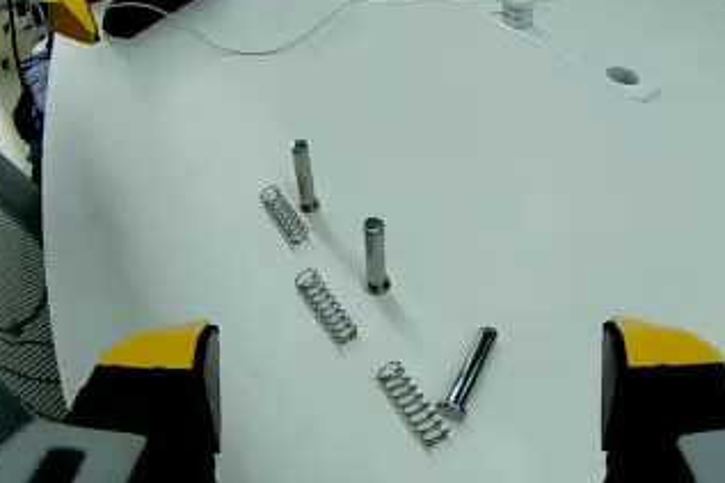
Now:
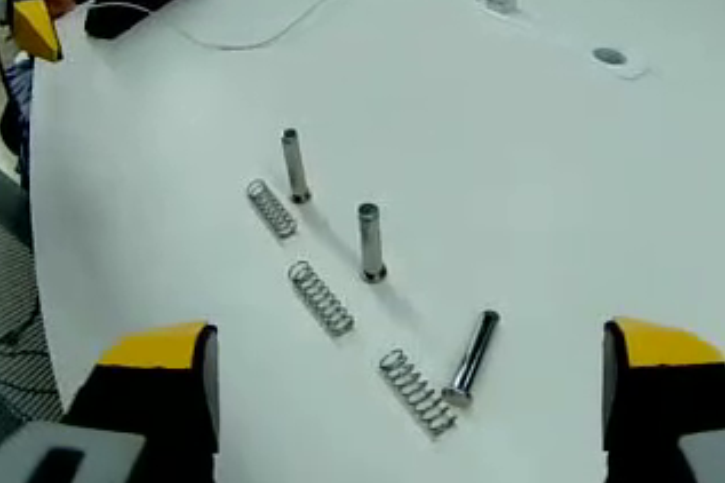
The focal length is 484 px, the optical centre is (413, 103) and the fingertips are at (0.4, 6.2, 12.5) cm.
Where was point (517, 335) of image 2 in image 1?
[514, 351]
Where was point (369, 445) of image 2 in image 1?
[365, 452]
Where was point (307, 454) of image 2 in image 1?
[306, 458]
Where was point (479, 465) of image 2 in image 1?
[474, 475]
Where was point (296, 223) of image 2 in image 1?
[307, 229]
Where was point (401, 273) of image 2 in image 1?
[403, 286]
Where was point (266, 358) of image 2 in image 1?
[271, 363]
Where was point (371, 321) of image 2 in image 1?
[373, 331]
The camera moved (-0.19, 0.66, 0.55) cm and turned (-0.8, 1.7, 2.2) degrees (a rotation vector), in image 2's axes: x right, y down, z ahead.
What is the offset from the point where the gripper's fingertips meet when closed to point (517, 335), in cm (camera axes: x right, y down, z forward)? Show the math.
Same point in image 1: (514, 351)
Lens distortion: too large to triangulate
Depth by eye ≈ 25.0 cm
Right of the camera ≈ 6.0 cm
Down from the camera ≈ 13.3 cm
From the fingertips = (right, down, depth) - fingertips = (6.0, 13.3, 25.0) - (0.4, 6.2, 12.5) = (5.6, 7.1, 12.5) cm
Between the fingers? no
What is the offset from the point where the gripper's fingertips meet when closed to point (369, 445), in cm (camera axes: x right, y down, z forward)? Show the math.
Same point in image 1: (365, 452)
Lens distortion: too large to triangulate
Depth by eye ≈ 19.5 cm
Right of the camera ≈ -2.2 cm
Down from the camera ≈ 16.9 cm
From the fingertips = (right, down, depth) - fingertips = (-2.2, 16.9, 19.5) - (0.4, 6.2, 12.5) = (-2.6, 10.7, 7.0) cm
Between the fingers? no
